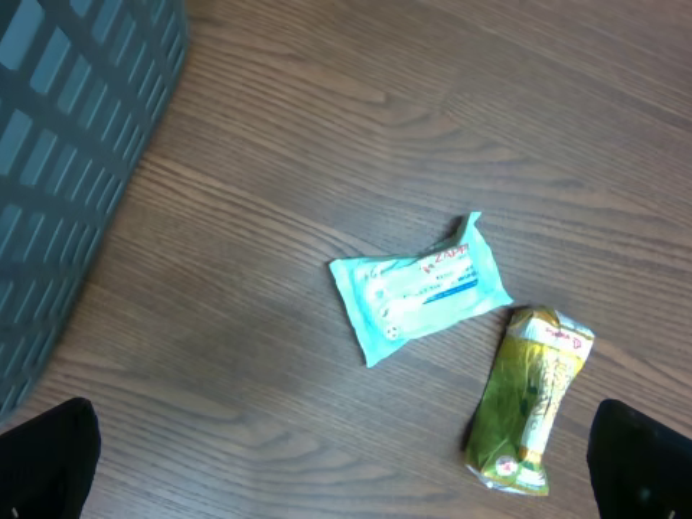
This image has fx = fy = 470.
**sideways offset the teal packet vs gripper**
Roughly 5.5 cm to the right for the teal packet.

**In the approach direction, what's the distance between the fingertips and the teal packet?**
Around 23.3 cm to go.

